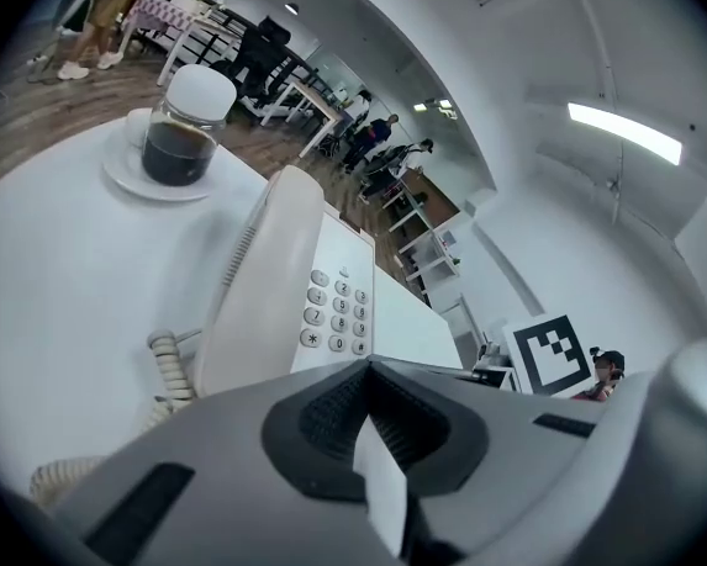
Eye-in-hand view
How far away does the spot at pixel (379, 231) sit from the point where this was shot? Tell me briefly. From the lens, the spot at pixel (379, 231) is about 3.07 m away.
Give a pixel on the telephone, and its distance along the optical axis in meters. (333, 306), 0.18 m
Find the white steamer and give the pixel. This image doesn't seem to have a white steamer in it.
